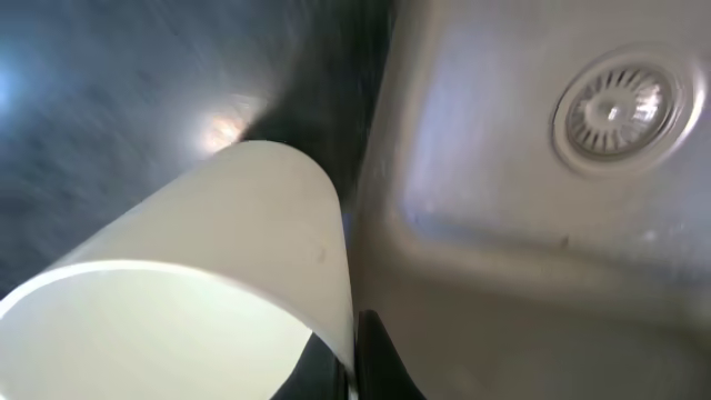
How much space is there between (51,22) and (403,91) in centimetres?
12.8

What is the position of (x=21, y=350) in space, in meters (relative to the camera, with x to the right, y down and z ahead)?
(-0.073, 0.032, 0.080)

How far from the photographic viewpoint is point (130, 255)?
6.6 centimetres

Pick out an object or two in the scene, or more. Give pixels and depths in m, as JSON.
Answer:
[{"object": "white cup", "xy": [200, 311], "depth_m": 0.119}, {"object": "sink", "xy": [533, 222], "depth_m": 0.162}, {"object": "counter", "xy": [111, 90], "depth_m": 0.140}]

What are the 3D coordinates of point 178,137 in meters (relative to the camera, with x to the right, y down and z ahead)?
(-0.071, -0.027, 0.147)

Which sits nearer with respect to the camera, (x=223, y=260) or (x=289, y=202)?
(x=223, y=260)

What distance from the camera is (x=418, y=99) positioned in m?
0.138

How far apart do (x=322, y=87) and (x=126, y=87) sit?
0.248 feet

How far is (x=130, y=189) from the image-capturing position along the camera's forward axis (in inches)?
6.27

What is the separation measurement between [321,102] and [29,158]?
0.130 m

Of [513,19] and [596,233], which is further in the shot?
[596,233]

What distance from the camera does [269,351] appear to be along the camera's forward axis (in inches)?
4.65

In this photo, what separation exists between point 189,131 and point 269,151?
3.5cm

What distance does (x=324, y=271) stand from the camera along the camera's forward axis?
0.089m

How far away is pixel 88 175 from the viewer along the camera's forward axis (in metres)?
0.157

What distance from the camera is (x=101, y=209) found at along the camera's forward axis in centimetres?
16.6

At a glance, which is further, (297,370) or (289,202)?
(289,202)

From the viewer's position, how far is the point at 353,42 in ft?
0.421
